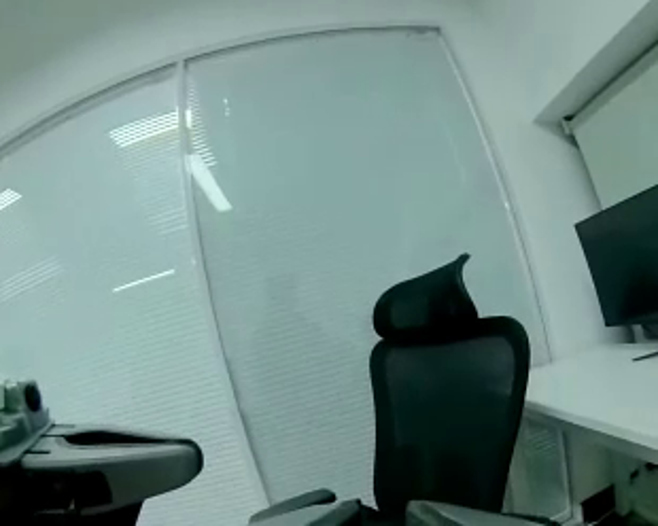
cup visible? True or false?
false
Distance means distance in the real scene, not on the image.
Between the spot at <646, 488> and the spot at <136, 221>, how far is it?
~254.0 cm
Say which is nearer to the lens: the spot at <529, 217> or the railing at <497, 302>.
not found
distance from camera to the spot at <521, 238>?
~121.2 cm
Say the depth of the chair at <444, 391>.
~66.9 cm
